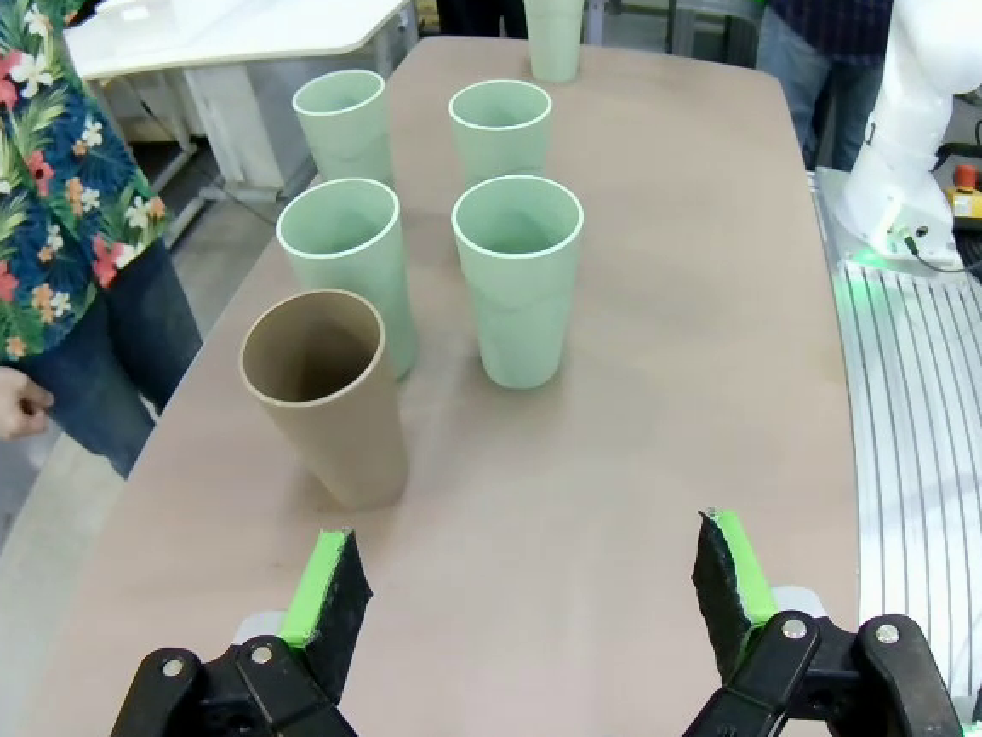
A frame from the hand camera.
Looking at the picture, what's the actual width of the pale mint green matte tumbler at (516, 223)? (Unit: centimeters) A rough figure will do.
7 centimeters
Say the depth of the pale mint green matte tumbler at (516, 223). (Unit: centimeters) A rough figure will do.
46 centimeters
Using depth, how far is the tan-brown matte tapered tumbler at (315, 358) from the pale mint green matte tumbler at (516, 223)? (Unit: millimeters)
180 millimeters
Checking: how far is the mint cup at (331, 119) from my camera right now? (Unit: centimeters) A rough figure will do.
52 centimeters
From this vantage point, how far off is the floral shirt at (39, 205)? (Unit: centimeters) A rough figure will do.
58 centimeters
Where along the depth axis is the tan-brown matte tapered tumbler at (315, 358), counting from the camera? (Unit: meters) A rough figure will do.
0.41 meters
